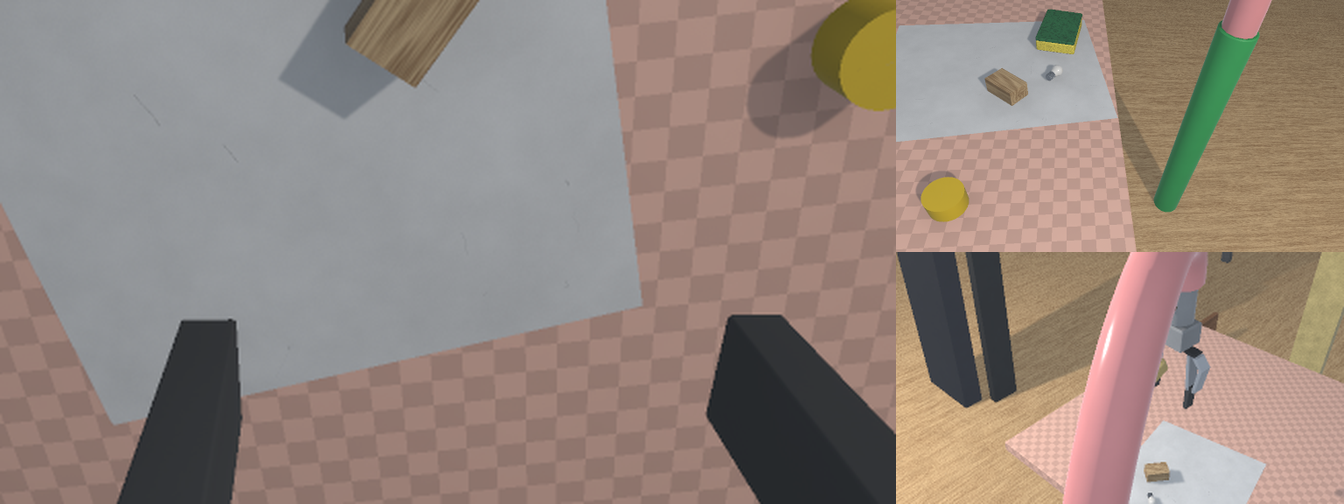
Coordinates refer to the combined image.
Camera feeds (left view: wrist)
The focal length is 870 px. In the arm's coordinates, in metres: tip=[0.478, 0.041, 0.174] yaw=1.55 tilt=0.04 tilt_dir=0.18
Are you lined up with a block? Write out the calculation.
Block: at (416, 4)
Where the gripper would land: (383, 9)
Error right in the image ≈ 0.013 m
Error up in the image ≈ 0.001 m
Image right, in the arm's axes = (cos(yaw), sin(yaw)) = (cos(1.55), sin(1.55)) = (0.021, 1.000)
Image up, in the arm's axes = (-sin(yaw), cos(yaw)) = (-1.000, 0.021)
Move = error right * image right + error up * image up = 0.013 * (0.021, 1.000) + 0.001 * (-1.000, 0.021) = (-0.001, 0.013) m
Target = tip + move = (0.478, 0.041) + (-0.001, 0.013) = (0.477, 0.054) m
Length of the move = sqrt((-0.001)^2 + 0.013^2) = 0.013 m
Lined up (within 0.02 m)? 0.013 < 0.02, so yes
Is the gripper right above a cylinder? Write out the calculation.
Cylinder: at (880, 50)
Where the gripper would land: (383, 9)
Error right in the image ≈ 0.205 m
Error up in the image ≈ -0.019 m
Image right, in the arm's axes = (cos(yaw), sin(yaw)) = (cos(1.55), sin(1.55)) = (0.021, 1.000)
Image up, in the arm's axes = (-sin(yaw), cos(yaw)) = (-1.000, 0.021)
Move = error right * image right + error up * image up = 0.205 * (0.021, 1.000) + (-0.019) * (-1.000, 0.021) = (0.023, 0.205) m
Target = tip + move = (0.478, 0.041) + (0.023, 0.205) = (0.501, 0.246) m
Length of the move = sqrt(0.023^2 + 0.205^2) = 0.206 m
Lined up (within 0.02 m)? 0.206 >= 0.02, so no
